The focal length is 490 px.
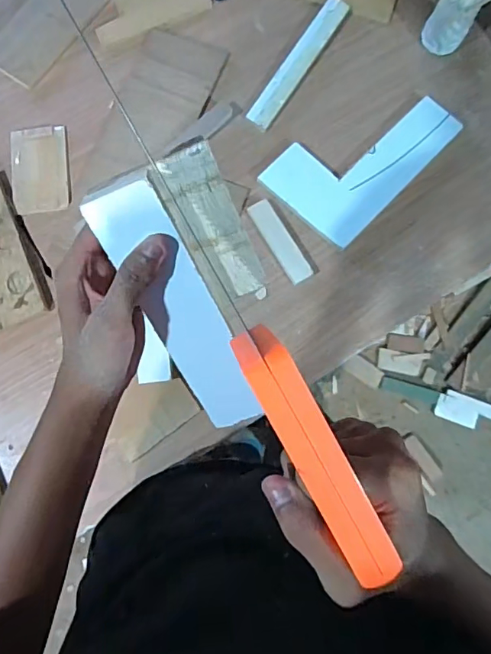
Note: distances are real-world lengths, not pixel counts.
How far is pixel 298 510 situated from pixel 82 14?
2.772 ft

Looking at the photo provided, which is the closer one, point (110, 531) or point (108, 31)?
point (110, 531)

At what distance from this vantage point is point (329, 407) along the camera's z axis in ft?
4.81

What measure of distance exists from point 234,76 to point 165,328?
1.944 feet

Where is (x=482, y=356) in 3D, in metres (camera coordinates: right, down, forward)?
(0.684, 0.078, 1.467)

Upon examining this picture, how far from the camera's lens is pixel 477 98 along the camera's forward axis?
769mm

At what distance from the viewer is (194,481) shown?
526mm

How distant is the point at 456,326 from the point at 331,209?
889mm

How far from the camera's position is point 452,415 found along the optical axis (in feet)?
4.77

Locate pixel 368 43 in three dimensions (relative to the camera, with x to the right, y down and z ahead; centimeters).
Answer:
(20.3, -46.8, 77.4)

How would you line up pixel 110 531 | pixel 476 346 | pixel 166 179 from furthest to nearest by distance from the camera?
pixel 476 346 → pixel 110 531 → pixel 166 179

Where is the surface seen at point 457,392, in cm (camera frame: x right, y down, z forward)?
(60.2, 17.9, 145.5)

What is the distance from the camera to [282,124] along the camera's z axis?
2.465ft

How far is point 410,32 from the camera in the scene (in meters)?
0.78

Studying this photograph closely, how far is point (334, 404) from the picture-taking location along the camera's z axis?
1.46m

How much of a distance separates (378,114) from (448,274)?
27.2 centimetres

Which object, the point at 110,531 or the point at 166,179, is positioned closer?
the point at 166,179

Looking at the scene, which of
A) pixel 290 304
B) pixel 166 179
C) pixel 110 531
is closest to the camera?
pixel 166 179

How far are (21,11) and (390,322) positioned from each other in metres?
0.78

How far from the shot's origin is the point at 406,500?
251 mm

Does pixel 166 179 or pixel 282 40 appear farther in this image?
pixel 282 40

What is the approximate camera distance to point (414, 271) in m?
0.74

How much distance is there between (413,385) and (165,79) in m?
1.09
